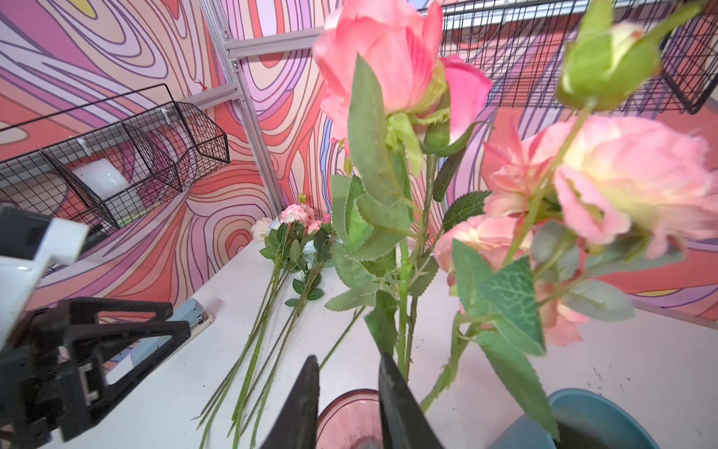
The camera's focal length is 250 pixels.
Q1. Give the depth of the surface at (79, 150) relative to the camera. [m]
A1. It's 0.446 metres away.

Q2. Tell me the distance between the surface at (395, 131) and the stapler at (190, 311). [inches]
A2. Around 22.5 inches, point to point.

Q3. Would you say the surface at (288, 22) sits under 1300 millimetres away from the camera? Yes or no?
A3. Yes.

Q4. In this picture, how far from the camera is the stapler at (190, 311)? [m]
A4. Around 0.527 metres.

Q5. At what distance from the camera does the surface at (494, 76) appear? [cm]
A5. 42.9 centimetres, roughly.

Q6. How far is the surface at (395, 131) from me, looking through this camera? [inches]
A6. Roughly 5.3 inches.

